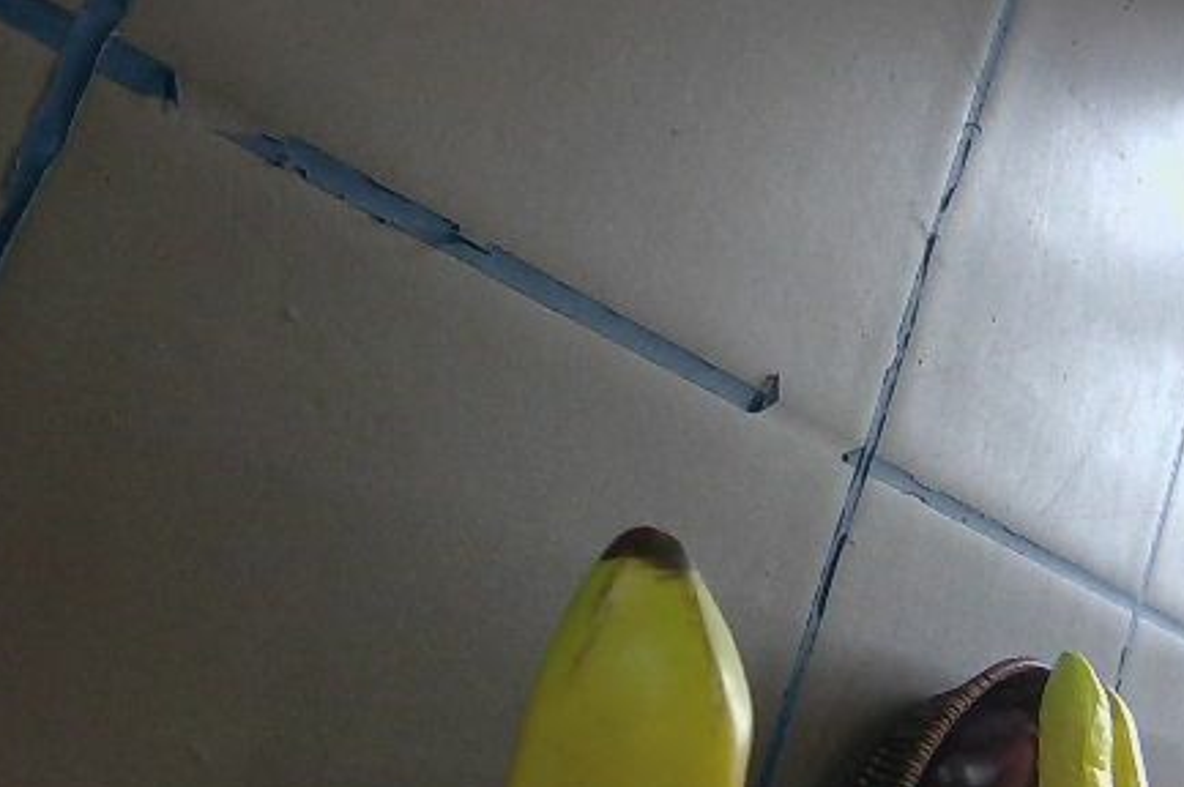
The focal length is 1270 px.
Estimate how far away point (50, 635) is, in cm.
31.8
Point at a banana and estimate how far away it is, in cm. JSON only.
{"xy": [627, 785], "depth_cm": 16.8}
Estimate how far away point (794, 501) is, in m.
0.555
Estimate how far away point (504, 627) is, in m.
0.435
